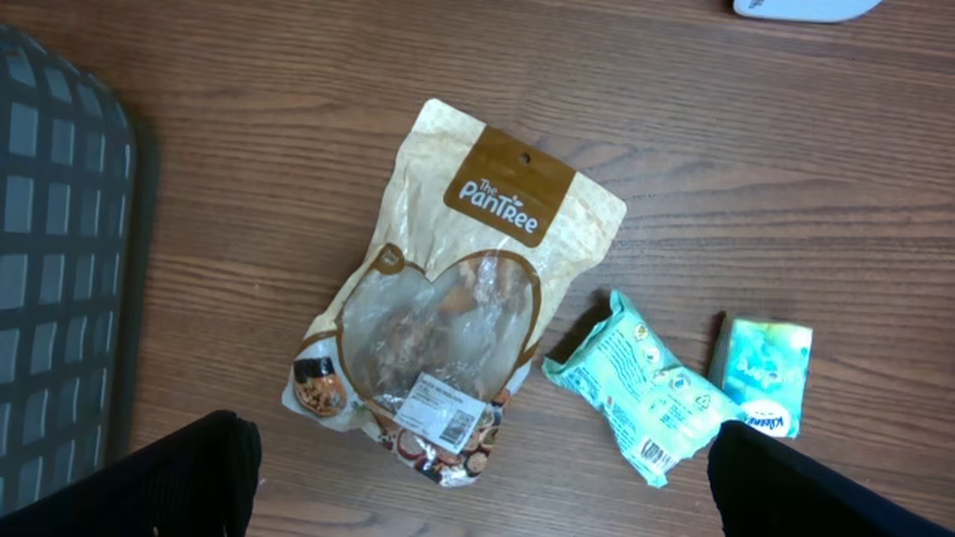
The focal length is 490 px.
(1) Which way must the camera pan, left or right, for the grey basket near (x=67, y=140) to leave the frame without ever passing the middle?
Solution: right
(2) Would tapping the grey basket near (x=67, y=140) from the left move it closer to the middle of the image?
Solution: yes
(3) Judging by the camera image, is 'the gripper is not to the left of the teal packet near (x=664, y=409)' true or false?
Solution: false
